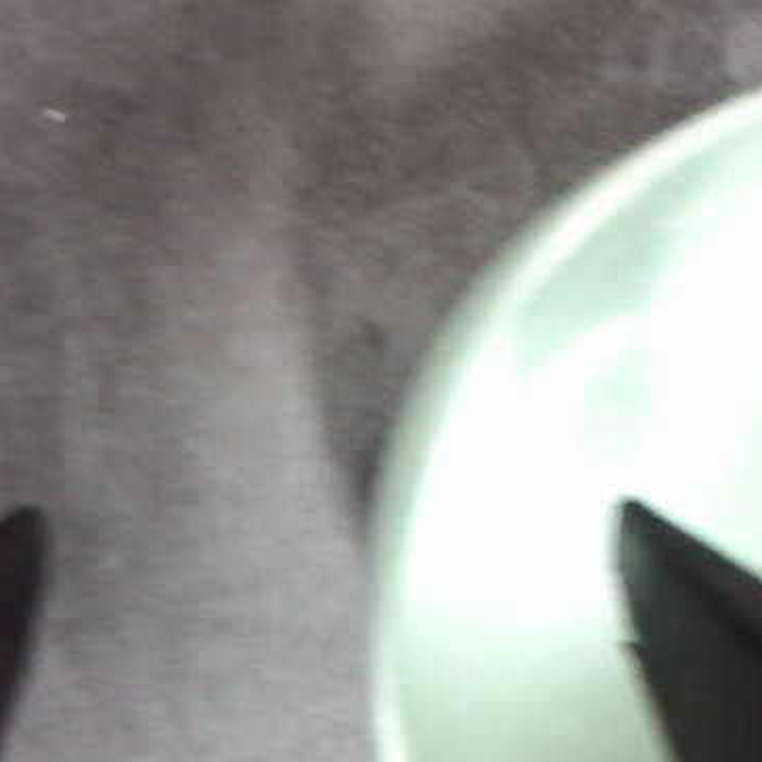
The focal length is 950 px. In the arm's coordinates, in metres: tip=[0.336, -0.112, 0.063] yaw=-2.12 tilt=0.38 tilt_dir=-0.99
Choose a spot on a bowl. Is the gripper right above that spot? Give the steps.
Bowl: pixel (735, 405)
Going straight down, the gripper lands at: (339, 529)
Offset right in the image ≈ 0.080 m
Offset up in the image ≈ 0.009 m
Image right, in the arm's axes = (cos(yaw), sin(yaw)) = (cos(-2.12), sin(-2.12)) = (-0.522, -0.853)
Image up, in the arm's axes = (-sin(yaw), cos(yaw)) = (0.853, -0.522)
Move = offset right × image right + offset up × image up = 0.080 × (-0.522, -0.853) + 0.009 × (0.853, -0.522) = (-0.034, -0.073) m
Target = tip + move = (0.336, -0.112) + (-0.034, -0.073) = (0.302, -0.185) m
Length of the move = √((-0.034)² + (-0.073)²) = 0.081 m
Lined up (within 0.02 m)? 0.081 ≥ 0.02, so no
